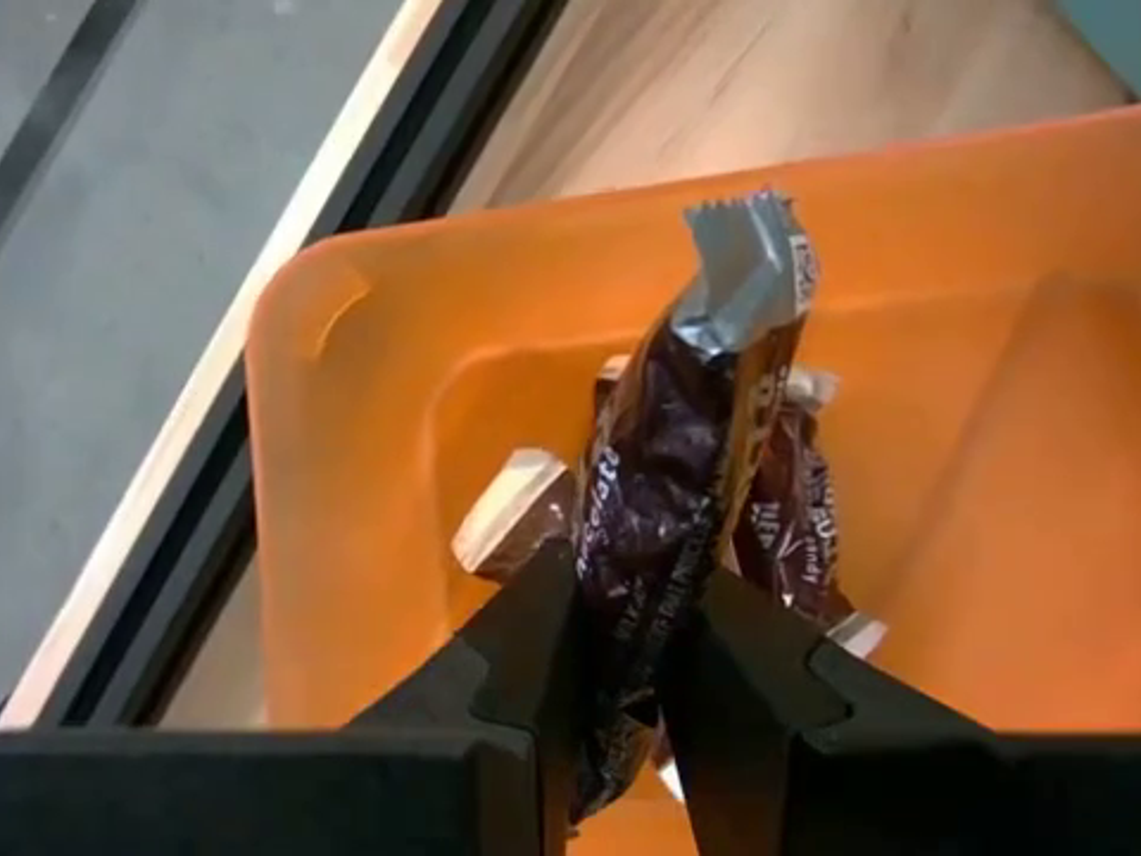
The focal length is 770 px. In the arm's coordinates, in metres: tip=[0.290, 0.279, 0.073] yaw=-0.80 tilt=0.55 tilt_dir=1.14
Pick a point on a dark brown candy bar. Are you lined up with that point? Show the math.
Dark brown candy bar: pixel (671, 464)
Spot straight below the gripper: (617, 569)
Offset right in the image ≈ 0.010 m
Offset up in the image ≈ 0.011 m
Image right, in the arm's axes = (cos(yaw), sin(yaw)) = (cos(-0.80), sin(-0.80)) = (0.697, -0.717)
Image up, in the arm's axes = (-sin(yaw), cos(yaw)) = (0.717, 0.697)
Move = offset right · image right + offset up · image up = 0.010 · (0.697, -0.717) + 0.011 · (0.717, 0.697) = (0.015, 0.000) m
New position = tip + move = (0.290, 0.279) + (0.015, 0.000) = (0.305, 0.279) m
Distance to move = √(0.015² + 0.000²) = 0.015 m
Lined up (within 0.02 m)? 0.015 < 0.02, so yes
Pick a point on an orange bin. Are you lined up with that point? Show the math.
Orange bin: pixel (376, 357)
Spot straight below the gripper: (617, 569)
Offset right in the image ≈ -0.057 m
Offset up in the image ≈ 0.046 m
Image right, in the arm's axes = (cos(yaw), sin(yaw)) = (cos(-0.80), sin(-0.80)) = (0.697, -0.717)
Image up, in the arm's axes = (-sin(yaw), cos(yaw)) = (0.717, 0.697)
Move = offset right · image right + offset up · image up = -0.057 · (0.697, -0.717) + 0.046 · (0.717, 0.697) = (-0.007, 0.073) m
New position = tip + move = (0.290, 0.279) + (-0.007, 0.073) = (0.283, 0.352) m
Distance to move = √((-0.007)² + 0.073²) = 0.073 m
Lined up (within 0.02 m)? 0.073 ≥ 0.02, so no
